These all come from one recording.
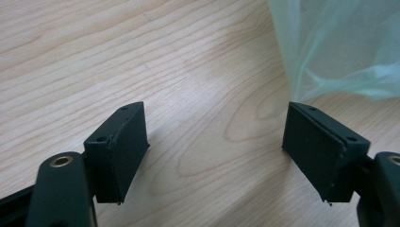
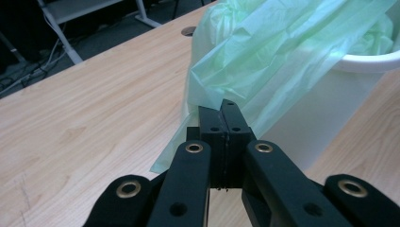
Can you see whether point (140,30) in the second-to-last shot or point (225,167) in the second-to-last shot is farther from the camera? point (140,30) in the second-to-last shot
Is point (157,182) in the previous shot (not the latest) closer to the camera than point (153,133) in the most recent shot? yep
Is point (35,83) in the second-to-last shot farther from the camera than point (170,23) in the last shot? nope
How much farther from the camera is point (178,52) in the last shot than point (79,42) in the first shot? 285 mm
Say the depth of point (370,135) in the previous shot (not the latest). 112 mm
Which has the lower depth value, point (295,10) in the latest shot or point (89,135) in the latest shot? point (295,10) in the latest shot
